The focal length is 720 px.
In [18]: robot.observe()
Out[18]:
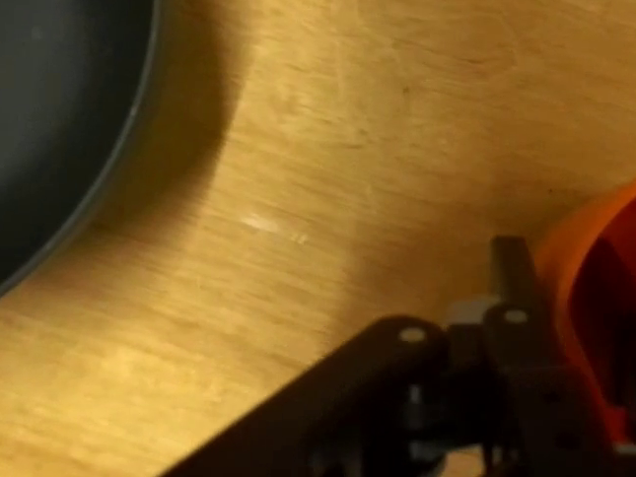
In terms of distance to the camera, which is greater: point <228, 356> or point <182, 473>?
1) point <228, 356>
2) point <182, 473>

1

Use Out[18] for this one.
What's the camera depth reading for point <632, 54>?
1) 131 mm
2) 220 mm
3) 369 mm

2

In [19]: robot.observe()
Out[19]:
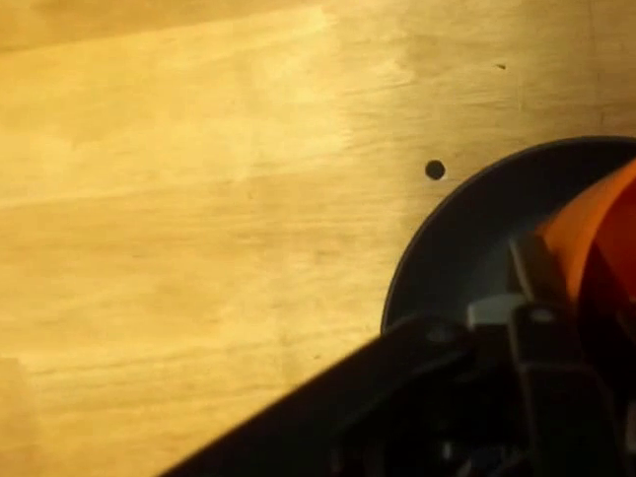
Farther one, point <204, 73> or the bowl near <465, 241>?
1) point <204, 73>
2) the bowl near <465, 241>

1

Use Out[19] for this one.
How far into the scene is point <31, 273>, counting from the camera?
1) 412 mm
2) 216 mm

1

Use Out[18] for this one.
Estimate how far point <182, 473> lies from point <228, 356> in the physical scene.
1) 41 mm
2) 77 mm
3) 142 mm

3

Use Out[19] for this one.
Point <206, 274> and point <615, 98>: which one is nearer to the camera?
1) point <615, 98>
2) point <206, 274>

1

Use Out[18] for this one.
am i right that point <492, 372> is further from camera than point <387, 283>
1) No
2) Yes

1

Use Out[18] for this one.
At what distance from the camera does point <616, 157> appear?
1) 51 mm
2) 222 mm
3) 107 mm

2

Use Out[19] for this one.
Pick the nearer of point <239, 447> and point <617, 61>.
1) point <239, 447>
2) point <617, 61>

1

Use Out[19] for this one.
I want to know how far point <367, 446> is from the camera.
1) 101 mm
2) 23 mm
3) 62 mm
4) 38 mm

1

